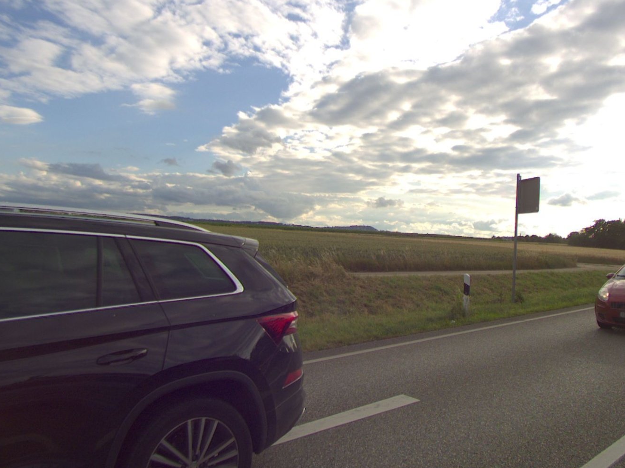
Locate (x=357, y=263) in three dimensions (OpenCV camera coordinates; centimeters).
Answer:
(186, 116, 1924)

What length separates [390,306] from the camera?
11.9 meters

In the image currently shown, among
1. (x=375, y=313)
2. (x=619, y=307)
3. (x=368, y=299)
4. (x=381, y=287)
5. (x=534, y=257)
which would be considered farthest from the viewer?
(x=534, y=257)

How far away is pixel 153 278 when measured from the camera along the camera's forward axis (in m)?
2.42

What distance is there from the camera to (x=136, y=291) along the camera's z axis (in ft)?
7.84

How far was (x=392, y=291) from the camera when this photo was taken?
1365 cm

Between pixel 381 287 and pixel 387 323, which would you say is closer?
pixel 387 323

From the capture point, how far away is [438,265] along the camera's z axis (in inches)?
874

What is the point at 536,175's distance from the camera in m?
13.6

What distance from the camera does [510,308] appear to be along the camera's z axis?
11401 mm

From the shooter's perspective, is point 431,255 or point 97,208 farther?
point 431,255

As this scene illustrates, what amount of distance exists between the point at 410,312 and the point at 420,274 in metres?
7.31

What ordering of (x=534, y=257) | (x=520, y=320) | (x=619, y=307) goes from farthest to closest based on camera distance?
(x=534, y=257) > (x=520, y=320) > (x=619, y=307)

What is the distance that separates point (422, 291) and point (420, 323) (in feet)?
18.2

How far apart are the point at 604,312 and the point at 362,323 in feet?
14.7

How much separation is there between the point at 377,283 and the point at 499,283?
19.6 feet

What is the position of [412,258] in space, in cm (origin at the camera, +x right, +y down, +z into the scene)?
(465, 112, 2161)

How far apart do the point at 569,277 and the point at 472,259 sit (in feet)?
15.4

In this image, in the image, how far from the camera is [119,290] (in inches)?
86.1

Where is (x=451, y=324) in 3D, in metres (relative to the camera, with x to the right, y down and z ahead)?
(2.77, 1.74, 9.23)

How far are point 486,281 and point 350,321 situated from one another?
9712 millimetres

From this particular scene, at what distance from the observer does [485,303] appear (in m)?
13.4

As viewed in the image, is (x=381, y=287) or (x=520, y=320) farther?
(x=381, y=287)
